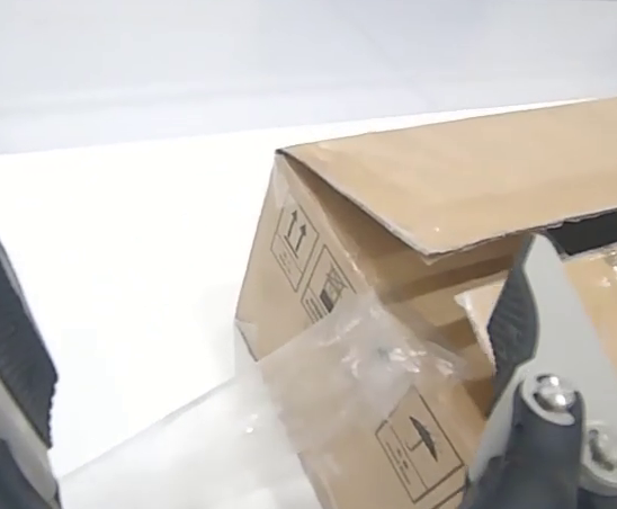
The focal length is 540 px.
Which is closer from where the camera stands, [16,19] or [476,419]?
[476,419]

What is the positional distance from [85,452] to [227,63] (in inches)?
65.24

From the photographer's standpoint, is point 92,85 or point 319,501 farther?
point 92,85

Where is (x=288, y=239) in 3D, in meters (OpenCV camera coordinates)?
(-0.010, -0.008, 0.282)

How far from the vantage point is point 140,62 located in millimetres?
1659

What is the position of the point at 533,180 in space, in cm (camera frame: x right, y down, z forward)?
(10.7, -3.5, 26.5)

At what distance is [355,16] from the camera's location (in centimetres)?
225.5

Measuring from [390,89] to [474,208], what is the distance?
5.854ft

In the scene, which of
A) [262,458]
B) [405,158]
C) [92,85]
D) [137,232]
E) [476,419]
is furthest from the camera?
[92,85]

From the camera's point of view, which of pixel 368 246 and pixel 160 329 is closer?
pixel 368 246

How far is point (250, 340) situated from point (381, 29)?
2.14 metres

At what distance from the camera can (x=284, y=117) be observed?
1645 millimetres

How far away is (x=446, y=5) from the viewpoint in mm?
2562

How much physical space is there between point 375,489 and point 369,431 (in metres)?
0.03

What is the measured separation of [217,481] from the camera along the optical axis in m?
0.32

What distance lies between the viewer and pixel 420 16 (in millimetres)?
2409

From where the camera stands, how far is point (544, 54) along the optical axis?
2.45 metres

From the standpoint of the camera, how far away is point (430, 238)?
0.668 ft

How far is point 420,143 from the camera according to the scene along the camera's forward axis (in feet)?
0.96

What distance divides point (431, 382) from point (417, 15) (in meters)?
2.50

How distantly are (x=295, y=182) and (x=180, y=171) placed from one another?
9.61 inches

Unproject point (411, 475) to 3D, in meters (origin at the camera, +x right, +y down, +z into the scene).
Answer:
(0.042, 0.090, 0.229)

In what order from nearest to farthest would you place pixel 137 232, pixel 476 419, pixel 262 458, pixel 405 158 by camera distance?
pixel 476 419 → pixel 405 158 → pixel 262 458 → pixel 137 232
